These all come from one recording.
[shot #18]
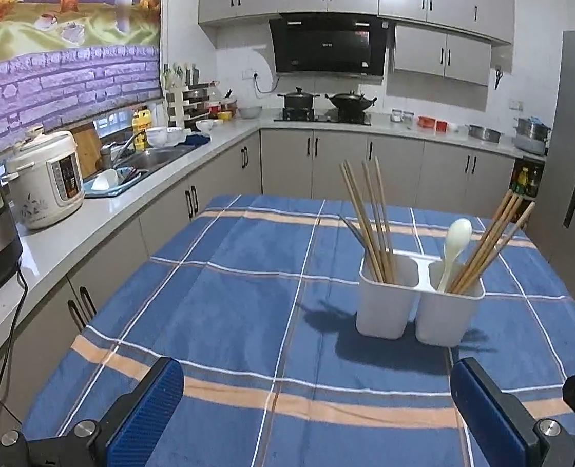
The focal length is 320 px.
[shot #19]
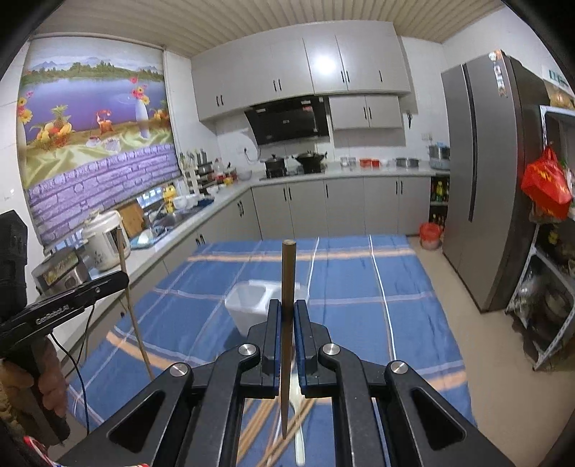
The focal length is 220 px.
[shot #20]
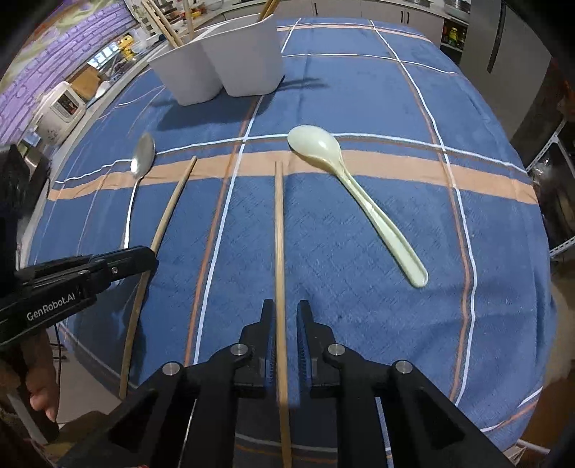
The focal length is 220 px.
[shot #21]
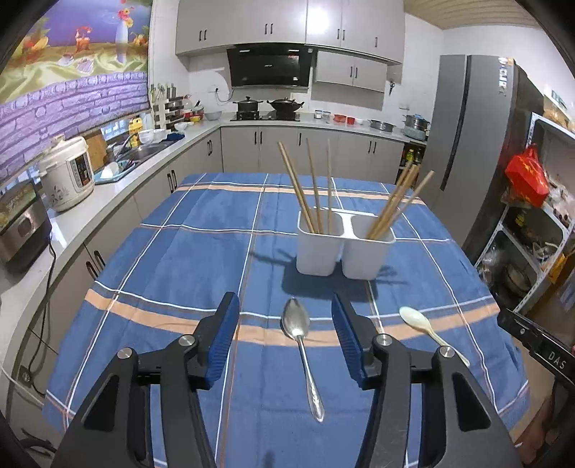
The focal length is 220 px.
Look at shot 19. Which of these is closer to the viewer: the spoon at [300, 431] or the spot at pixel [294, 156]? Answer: the spoon at [300, 431]
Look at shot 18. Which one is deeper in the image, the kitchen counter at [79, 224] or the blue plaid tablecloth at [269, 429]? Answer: the kitchen counter
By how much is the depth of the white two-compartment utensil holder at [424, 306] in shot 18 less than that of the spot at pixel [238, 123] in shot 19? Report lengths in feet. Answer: 7.0 feet
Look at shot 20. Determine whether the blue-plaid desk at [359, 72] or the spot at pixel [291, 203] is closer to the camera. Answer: the spot at pixel [291, 203]
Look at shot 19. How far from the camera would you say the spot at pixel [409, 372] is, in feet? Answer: roughly 0.2 feet
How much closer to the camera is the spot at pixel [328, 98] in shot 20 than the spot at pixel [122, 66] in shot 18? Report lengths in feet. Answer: 3.9 feet
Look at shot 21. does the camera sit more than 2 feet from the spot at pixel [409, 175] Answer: no
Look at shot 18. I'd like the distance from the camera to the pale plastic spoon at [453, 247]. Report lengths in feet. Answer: roughly 1.2 feet
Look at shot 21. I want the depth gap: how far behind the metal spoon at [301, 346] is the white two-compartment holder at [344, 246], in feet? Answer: roughly 0.2 feet
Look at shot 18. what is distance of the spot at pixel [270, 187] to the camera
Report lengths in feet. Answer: roughly 8.0 feet
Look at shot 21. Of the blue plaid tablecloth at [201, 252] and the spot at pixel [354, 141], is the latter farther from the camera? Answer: yes
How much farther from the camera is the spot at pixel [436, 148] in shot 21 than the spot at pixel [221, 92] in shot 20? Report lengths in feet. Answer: 4.1 feet
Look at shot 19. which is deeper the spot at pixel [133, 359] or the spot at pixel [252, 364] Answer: the spot at pixel [133, 359]
